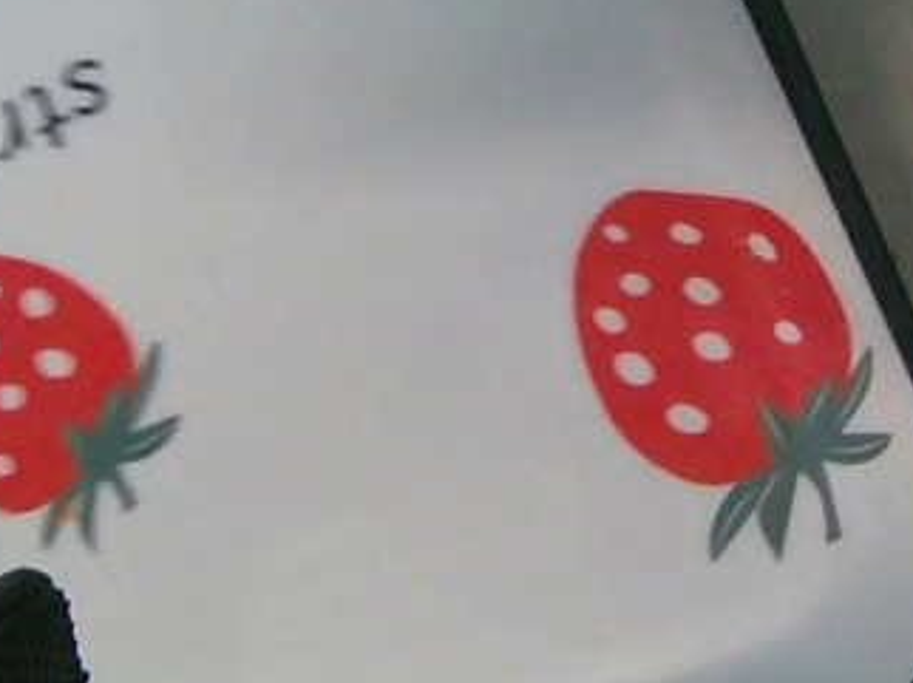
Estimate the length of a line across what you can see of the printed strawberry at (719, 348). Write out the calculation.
Actual size: about 5.6 cm
Edges: (638, 191), (795, 493)
Size in the image = sqrt((795 - 638)^2 + (493 - 191)^2) = 340 px
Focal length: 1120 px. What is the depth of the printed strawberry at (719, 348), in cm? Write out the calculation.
Depth = focal length * actual size / size in the image = 1120 * 5.6 / 340 = 18.4 cm
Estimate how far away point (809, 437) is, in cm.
18.0
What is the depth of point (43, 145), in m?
0.217
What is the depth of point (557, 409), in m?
0.191
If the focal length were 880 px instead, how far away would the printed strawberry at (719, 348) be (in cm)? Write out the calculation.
Depth = focal length * actual size / size in the image = 880 * 5.6 / 340 = 14.5 cm
